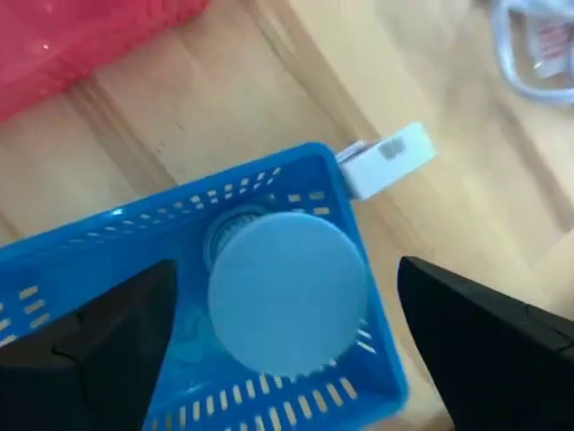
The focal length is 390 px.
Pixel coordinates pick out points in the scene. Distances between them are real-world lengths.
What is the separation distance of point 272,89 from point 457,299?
15.2 cm

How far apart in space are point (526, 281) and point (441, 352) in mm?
188

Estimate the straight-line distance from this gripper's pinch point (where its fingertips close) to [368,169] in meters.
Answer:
0.060

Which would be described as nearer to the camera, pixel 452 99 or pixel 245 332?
pixel 245 332

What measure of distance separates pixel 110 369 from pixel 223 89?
0.160m

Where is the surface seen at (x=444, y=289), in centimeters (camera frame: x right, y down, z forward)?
(3.4, 1.6, 8.8)

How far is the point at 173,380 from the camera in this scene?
196 mm

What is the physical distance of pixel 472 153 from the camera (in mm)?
232

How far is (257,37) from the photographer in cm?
20.0

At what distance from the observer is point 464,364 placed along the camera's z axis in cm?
8.2

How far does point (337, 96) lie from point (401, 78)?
0.128 ft

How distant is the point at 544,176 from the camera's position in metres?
0.241

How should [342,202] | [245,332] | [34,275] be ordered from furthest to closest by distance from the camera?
[34,275] > [342,202] > [245,332]

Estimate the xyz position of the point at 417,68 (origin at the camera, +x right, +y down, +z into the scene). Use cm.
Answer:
(7.3, -8.2, 22.2)

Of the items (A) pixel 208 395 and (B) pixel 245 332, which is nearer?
(B) pixel 245 332

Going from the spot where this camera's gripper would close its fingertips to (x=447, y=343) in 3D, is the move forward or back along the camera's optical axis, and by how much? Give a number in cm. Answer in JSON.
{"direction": "back", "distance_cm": 2.2}

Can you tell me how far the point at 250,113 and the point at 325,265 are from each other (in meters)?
0.116

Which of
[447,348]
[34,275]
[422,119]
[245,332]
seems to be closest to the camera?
[447,348]

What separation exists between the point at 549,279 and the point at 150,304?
249 millimetres

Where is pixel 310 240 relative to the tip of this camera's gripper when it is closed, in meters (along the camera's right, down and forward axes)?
(0.004, -0.011, 0.002)

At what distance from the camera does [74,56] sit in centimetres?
14.7

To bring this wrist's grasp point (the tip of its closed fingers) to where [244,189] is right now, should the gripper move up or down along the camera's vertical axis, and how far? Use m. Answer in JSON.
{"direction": "up", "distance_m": 0.029}

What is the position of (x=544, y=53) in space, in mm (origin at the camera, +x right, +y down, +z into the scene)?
(141, -89, 223)

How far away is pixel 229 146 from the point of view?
0.200 metres

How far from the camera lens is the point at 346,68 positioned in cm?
21.2

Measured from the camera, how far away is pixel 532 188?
24.0 centimetres

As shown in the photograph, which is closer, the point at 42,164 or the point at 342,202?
the point at 342,202
